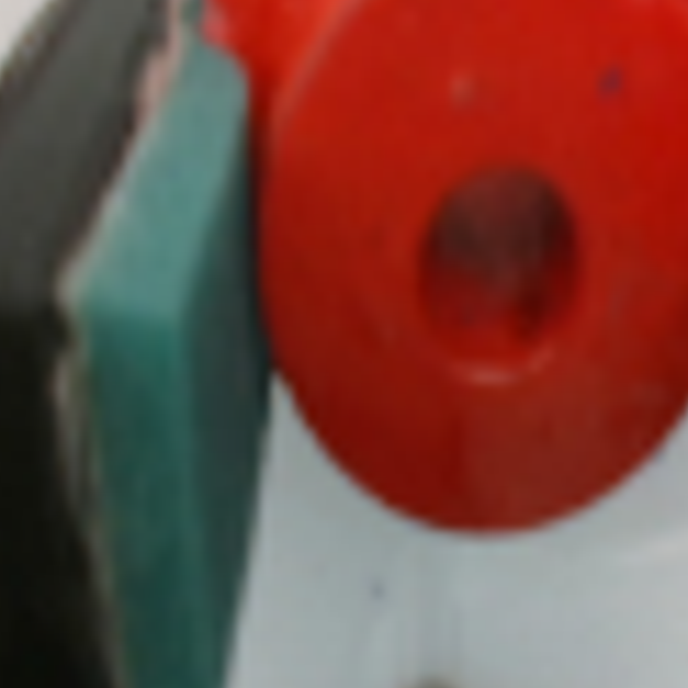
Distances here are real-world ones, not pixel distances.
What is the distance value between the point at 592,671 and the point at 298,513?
12.9 centimetres

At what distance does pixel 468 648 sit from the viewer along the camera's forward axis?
0.984ft

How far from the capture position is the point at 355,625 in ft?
0.98

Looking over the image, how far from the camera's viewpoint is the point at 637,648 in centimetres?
29.6

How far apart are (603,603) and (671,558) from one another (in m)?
0.03

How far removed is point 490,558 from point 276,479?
80 mm

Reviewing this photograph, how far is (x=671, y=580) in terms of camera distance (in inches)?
11.31

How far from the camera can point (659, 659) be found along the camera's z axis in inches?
11.70

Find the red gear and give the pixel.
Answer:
[490,265]

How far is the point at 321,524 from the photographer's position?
0.943 feet

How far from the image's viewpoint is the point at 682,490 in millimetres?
274

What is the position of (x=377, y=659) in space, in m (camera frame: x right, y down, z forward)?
(0.012, 0.118, 0.304)

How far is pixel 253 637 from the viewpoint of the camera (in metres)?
0.31

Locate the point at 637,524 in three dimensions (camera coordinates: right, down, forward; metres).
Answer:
(0.102, 0.063, 0.280)
